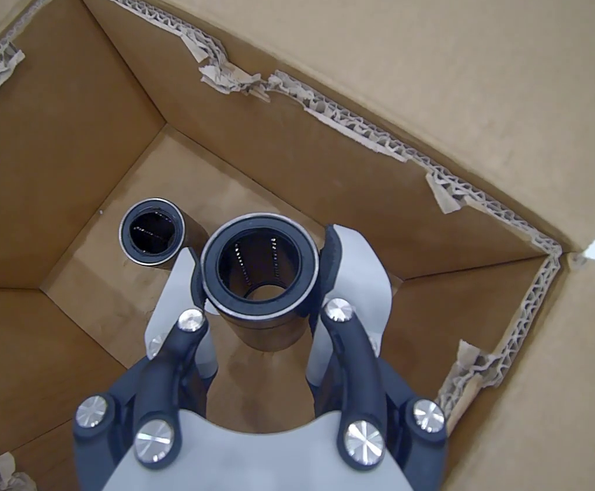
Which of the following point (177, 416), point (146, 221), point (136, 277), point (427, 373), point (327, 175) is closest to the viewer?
point (177, 416)

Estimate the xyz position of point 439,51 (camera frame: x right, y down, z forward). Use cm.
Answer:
(5.9, -8.1, 11.5)

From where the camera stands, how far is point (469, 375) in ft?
0.354

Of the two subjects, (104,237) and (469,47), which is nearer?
(469,47)

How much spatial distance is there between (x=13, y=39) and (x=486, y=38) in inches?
9.57

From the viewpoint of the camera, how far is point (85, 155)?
0.216m

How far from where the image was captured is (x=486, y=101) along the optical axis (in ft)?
0.369

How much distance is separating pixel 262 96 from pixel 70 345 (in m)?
0.249

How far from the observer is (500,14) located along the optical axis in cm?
11.4

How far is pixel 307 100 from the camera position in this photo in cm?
12.6

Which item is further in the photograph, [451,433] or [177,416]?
[451,433]

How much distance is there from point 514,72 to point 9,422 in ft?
0.967

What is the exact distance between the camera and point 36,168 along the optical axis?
0.602ft

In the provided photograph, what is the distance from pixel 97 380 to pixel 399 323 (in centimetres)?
23.7

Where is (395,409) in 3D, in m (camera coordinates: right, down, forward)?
(0.026, 0.043, 0.073)

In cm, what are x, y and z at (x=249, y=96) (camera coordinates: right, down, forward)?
(-2.6, -7.9, 14.4)

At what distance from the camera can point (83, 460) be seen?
52 millimetres

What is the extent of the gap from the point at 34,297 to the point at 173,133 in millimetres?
210

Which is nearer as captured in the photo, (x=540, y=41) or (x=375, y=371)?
(x=375, y=371)

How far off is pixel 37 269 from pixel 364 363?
307mm

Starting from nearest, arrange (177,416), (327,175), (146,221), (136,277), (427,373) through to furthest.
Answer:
(177,416), (427,373), (327,175), (146,221), (136,277)

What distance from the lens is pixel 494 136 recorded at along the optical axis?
0.112 m

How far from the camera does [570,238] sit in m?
0.109
